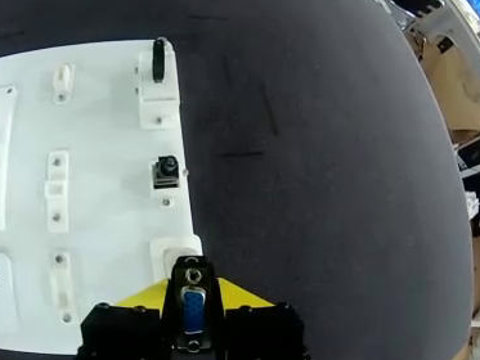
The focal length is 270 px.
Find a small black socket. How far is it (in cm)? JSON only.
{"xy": [166, 171], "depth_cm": 16.9}
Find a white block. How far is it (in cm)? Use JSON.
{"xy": [158, 113], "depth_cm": 19.5}
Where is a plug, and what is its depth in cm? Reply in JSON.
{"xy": [191, 306], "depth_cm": 9.7}
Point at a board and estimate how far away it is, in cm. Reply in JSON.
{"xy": [106, 129], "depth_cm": 19.2}
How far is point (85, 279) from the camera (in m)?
0.16
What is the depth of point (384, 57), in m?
0.32
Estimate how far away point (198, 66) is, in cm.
23.4
